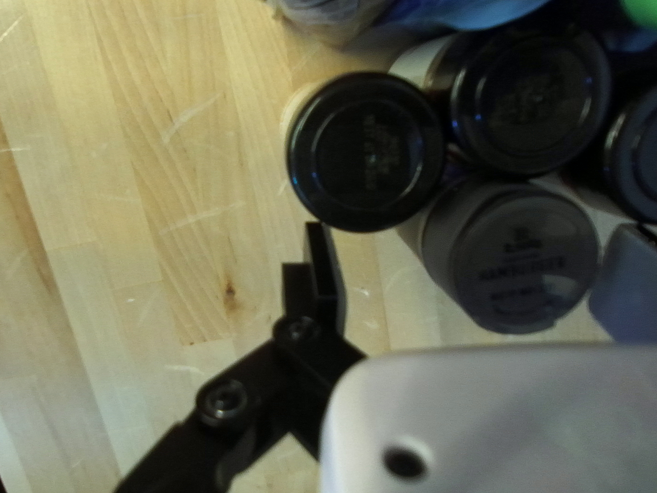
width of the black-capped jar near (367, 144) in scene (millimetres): 43
